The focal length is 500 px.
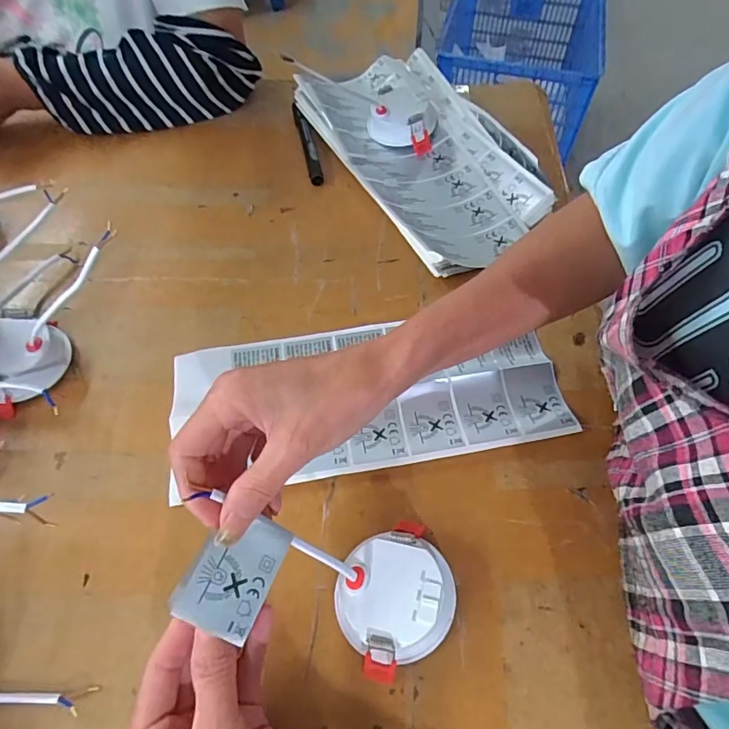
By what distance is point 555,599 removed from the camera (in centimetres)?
30.6

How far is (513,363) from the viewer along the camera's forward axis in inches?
15.59

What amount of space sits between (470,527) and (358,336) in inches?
6.90

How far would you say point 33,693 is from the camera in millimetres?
289

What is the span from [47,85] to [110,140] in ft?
0.23

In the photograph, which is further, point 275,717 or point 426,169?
point 426,169

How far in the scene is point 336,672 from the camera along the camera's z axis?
0.29 m

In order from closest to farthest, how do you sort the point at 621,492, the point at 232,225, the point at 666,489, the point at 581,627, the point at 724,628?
the point at 724,628 < the point at 666,489 < the point at 621,492 < the point at 581,627 < the point at 232,225

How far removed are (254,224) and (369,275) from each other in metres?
0.13

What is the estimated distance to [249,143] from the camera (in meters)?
0.57

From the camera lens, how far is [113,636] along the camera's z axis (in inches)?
12.04

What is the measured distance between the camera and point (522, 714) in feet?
0.91

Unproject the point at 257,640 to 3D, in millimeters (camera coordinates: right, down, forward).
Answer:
(-57, 148, 270)

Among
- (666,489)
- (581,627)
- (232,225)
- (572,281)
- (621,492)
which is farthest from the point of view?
(232,225)

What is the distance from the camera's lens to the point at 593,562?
316 mm

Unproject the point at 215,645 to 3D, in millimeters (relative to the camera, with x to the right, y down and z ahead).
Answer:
(-71, 134, 241)

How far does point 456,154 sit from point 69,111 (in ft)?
1.36

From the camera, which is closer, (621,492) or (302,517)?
(621,492)

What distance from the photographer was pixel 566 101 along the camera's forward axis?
1455 millimetres

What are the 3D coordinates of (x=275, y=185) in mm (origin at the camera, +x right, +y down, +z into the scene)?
(-93, -188, 526)

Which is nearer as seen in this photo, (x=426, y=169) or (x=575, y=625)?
(x=575, y=625)

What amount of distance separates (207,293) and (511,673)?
36.8 centimetres

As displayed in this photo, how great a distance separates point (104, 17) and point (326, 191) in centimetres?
34.6
